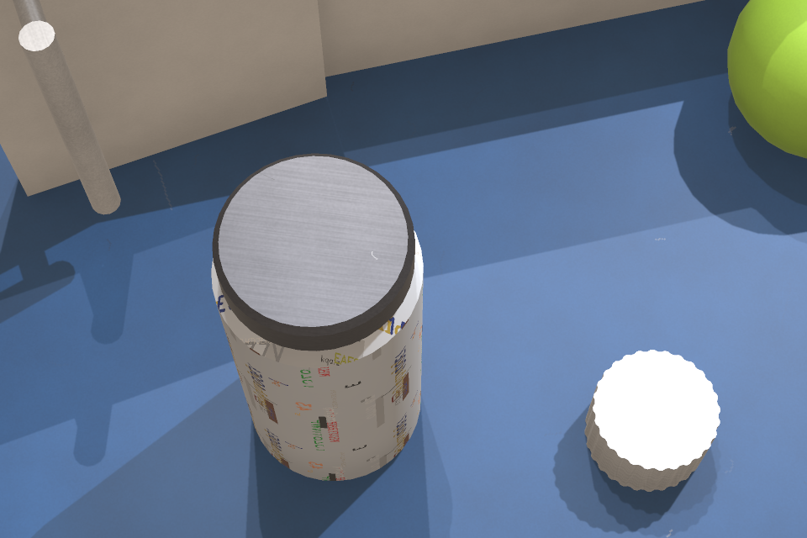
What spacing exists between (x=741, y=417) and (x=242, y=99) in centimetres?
22.5

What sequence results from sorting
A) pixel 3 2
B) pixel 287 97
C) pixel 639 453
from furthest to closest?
pixel 287 97 → pixel 639 453 → pixel 3 2

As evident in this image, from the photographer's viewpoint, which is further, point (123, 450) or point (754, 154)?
point (754, 154)

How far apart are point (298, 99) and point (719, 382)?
199 mm

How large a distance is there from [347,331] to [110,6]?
0.159 metres

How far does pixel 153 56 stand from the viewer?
518 mm

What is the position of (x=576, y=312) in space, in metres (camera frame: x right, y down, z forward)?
(0.066, 0.016, 0.549)

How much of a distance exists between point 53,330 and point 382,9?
176 mm

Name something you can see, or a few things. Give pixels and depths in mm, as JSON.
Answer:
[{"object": "jar", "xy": [323, 312], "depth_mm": 398}]

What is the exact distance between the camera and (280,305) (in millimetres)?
398

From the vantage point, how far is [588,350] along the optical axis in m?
0.543

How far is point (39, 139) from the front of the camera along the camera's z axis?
53.6 cm

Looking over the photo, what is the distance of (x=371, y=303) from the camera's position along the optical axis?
399 mm

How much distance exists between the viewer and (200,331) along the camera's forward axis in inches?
21.51

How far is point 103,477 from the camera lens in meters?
0.523

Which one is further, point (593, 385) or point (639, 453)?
point (593, 385)

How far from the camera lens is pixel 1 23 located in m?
0.471

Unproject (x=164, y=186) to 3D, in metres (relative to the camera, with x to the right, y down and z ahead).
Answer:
(-0.095, -0.033, 0.572)
